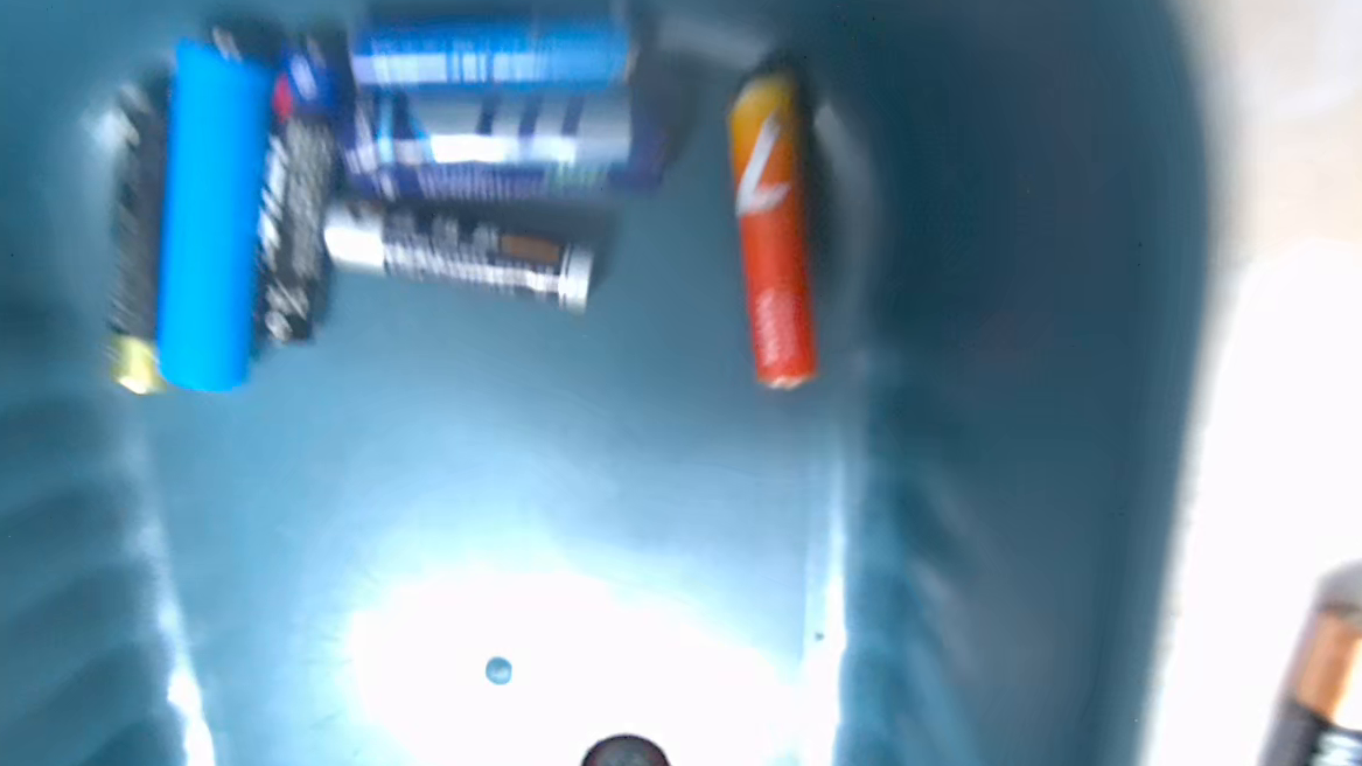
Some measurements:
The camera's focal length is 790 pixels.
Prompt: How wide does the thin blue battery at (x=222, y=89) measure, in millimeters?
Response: 14

